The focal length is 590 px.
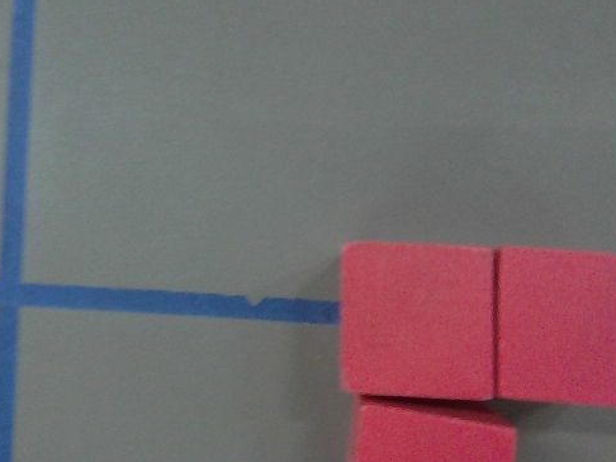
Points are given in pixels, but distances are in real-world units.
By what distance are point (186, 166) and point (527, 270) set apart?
5.57 inches

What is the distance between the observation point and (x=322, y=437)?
235mm

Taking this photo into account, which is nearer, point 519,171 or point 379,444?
point 379,444

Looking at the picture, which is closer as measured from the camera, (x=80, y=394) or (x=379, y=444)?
(x=379, y=444)

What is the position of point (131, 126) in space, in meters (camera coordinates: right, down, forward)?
(-0.075, -0.044, 0.252)

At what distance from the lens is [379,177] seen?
247 mm

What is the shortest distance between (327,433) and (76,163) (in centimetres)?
15.4

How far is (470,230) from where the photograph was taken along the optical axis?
24.3 centimetres

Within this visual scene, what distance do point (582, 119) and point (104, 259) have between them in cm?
20.7

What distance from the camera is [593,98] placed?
0.247 metres

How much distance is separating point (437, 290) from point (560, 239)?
80mm

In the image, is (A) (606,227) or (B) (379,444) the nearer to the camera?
(B) (379,444)

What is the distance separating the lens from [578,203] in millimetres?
243

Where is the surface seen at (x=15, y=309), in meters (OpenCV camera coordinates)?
(-0.122, 0.033, 0.244)

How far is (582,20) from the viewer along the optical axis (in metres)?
0.250

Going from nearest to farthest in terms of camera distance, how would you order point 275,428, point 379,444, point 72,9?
point 379,444
point 275,428
point 72,9

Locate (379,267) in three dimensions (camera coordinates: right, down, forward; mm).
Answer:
(24, 12, 193)

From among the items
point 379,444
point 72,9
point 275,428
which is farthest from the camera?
point 72,9

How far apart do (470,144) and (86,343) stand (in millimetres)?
180

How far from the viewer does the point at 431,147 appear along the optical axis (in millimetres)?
247

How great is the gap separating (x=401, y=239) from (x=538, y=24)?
0.108 m

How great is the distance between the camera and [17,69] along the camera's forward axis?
0.255 meters

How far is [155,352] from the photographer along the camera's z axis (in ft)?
0.790
